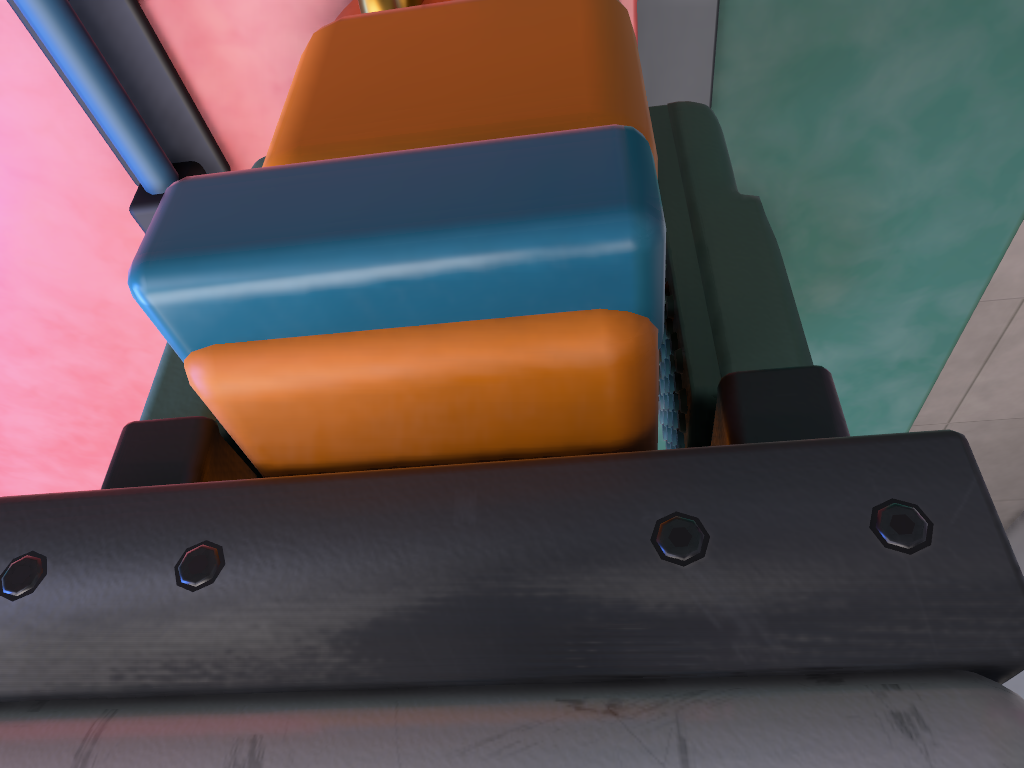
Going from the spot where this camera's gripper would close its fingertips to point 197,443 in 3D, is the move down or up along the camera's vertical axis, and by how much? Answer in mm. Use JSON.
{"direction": "down", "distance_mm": 35}

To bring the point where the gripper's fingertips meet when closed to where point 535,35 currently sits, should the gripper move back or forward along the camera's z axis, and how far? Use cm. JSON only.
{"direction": "back", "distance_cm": 3.2}

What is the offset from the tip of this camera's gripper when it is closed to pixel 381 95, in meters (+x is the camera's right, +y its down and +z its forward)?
(-0.013, -0.008, -0.036)

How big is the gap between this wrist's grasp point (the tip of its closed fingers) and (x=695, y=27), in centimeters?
30.5

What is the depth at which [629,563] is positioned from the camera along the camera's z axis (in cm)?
6.2

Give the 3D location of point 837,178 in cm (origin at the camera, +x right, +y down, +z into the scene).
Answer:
(19.9, -12.6, 45.7)

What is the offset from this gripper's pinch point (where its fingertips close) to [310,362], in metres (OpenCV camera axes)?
(-0.014, 0.026, -0.065)

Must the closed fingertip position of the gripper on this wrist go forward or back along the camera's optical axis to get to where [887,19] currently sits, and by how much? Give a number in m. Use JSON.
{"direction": "forward", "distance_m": 0.247}

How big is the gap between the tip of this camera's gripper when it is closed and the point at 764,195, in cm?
38.6

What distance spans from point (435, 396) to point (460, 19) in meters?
0.063

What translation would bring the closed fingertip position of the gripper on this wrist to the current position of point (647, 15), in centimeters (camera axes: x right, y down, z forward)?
(7.0, -15.5, 24.2)

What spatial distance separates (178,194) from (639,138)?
0.130 ft

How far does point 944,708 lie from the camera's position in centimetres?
5.3

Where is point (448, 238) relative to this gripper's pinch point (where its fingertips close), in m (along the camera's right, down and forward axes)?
(-0.002, 0.017, -0.072)

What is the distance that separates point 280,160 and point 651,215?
5.3 centimetres

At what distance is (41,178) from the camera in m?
0.452

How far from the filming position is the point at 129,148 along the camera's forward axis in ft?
1.287

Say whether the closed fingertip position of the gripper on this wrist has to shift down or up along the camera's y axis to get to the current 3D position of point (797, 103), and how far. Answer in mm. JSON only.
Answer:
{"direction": "up", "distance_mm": 128}

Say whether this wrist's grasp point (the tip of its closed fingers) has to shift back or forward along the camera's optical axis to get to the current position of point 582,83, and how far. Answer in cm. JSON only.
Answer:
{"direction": "back", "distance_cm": 4.1}

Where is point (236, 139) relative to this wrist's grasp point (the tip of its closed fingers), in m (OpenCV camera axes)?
(-0.155, -0.112, 0.300)
